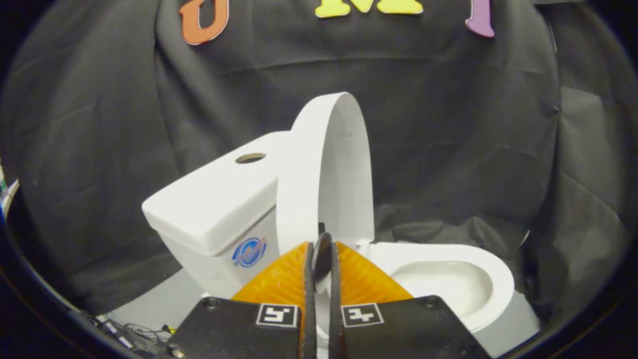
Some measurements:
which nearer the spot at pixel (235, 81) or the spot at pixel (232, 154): the spot at pixel (232, 154)
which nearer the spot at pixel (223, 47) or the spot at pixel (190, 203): the spot at pixel (190, 203)
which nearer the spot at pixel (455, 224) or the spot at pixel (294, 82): the spot at pixel (294, 82)
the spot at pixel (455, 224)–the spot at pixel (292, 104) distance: 109 cm
